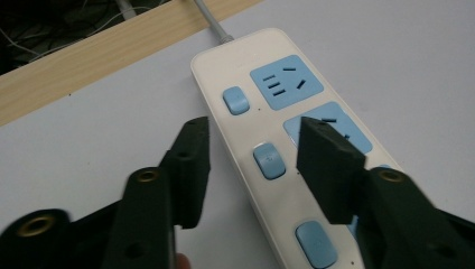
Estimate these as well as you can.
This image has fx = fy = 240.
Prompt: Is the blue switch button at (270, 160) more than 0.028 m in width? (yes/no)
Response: No

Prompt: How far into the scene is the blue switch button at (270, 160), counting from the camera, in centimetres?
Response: 12.3 cm

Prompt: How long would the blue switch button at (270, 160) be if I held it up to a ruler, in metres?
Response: 0.019 m

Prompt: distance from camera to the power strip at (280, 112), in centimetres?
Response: 13.7 cm

